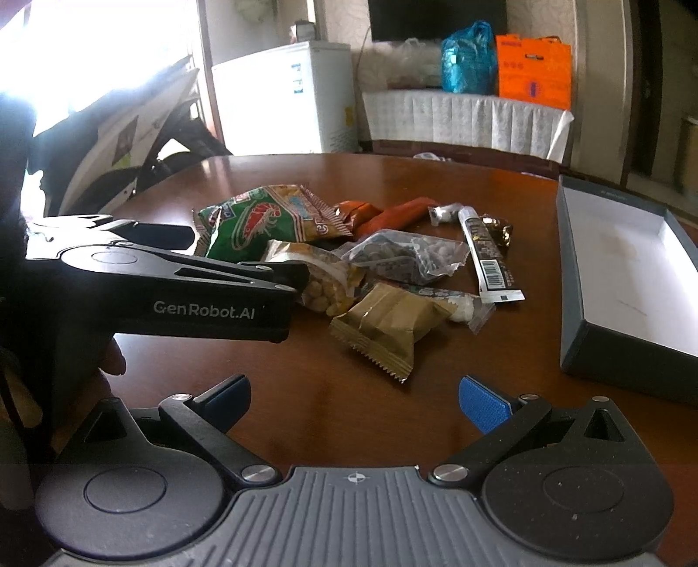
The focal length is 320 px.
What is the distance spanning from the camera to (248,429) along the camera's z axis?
158mm

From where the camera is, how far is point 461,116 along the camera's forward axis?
145.2 centimetres

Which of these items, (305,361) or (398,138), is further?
(398,138)

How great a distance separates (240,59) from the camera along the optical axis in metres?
1.471

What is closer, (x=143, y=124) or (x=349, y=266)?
(x=349, y=266)

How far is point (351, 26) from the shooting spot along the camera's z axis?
162.1 centimetres

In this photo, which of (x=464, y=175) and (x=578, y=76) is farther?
(x=578, y=76)

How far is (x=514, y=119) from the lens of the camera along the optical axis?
51.66 inches

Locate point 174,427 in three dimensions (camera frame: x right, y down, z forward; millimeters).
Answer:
(-46, 33, 69)

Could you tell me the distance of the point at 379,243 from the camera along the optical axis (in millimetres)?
234

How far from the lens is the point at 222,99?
171.2 centimetres

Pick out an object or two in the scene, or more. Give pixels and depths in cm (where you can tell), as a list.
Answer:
- open grey box (572, 279)
- long stick packet (487, 257): 24.0 cm
- gold wafer pack (388, 327): 17.7 cm

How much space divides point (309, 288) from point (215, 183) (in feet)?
1.376

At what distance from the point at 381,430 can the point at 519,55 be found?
174.6 cm

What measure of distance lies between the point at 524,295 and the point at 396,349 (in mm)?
116

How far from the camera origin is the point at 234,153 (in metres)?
1.979

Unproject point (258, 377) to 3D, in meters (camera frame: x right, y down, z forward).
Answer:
(-0.058, 0.048, 0.186)

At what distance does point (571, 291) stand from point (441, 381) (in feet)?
0.350
